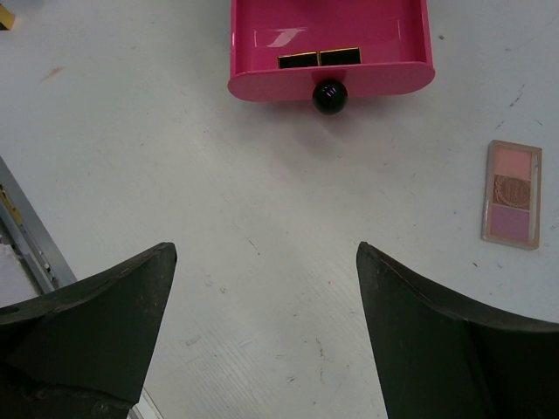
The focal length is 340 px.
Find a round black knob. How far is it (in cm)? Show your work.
Location: (330, 93)
Edges: (330, 79), (330, 114)
Apparent size = 114 − 79 = 35 px
Real size ≈ 2.8 cm
Distance = focal length × real size / apparent size = 340 × 2.8 / 35 = 27.2 cm
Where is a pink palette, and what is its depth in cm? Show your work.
Location: (511, 211)
Edges: (486, 193), (540, 196)
Apparent size = √((540 − 486)² + (196 − 193)²) = 54 px
Real size ≈ 5.0 cm
Distance = focal length × real size / apparent size = 340 × 5.0 / 54 = 31.5 cm
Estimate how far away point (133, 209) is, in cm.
35.8
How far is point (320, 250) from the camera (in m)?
0.328
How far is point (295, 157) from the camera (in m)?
0.362
